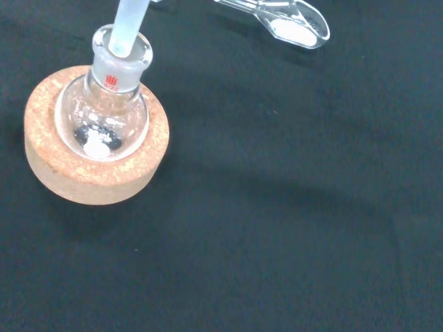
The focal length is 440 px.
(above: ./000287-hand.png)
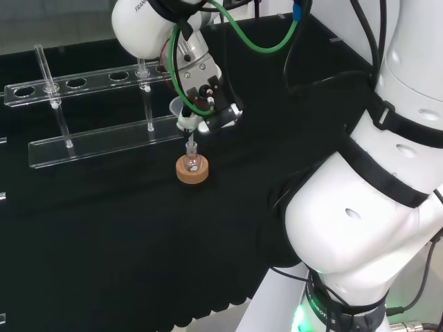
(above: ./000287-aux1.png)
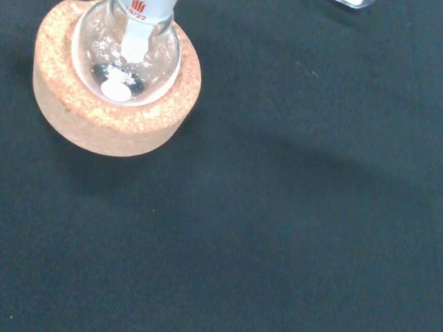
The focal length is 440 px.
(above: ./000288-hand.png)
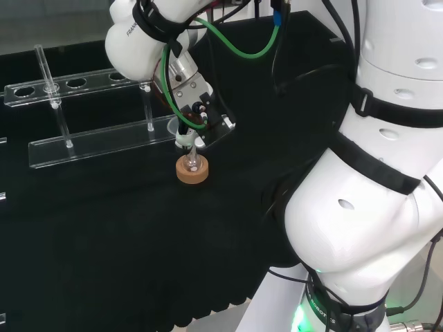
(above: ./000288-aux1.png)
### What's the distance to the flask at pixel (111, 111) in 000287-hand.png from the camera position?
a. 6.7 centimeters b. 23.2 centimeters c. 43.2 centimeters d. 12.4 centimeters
b.

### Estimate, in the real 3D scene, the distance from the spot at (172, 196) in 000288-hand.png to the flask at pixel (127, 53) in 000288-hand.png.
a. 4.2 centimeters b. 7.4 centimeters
b.

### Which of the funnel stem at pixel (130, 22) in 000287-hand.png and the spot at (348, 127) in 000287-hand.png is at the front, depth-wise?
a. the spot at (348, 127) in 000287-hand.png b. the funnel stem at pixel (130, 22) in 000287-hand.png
b.

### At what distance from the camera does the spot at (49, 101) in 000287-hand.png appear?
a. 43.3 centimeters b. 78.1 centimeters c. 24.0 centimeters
c.

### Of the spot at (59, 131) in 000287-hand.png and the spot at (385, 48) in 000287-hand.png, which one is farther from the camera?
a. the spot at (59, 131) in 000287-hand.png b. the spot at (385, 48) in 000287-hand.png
b.

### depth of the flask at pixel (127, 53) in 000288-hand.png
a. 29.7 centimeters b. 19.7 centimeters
b.

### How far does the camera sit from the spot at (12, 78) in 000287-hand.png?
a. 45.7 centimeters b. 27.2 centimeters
b.

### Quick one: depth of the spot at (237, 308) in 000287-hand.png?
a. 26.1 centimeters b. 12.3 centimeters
a.

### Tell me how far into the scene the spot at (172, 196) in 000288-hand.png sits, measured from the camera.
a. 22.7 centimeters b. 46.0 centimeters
a.

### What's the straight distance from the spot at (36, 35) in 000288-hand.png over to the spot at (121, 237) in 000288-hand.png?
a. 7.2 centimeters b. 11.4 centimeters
b.

